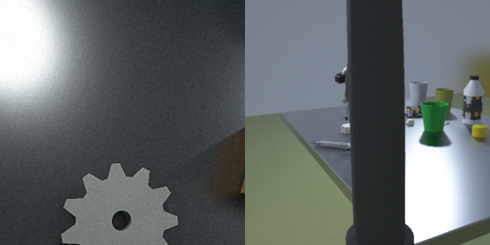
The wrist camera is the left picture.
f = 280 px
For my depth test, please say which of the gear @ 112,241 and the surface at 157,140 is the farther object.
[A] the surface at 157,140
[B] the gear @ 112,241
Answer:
A
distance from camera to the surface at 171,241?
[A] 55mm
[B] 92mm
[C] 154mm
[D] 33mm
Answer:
C
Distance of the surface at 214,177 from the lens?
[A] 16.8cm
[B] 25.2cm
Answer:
A
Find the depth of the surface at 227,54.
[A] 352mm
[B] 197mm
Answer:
B
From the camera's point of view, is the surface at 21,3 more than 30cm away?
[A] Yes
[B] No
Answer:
B
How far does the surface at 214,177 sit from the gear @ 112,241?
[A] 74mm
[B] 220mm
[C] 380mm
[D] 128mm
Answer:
A
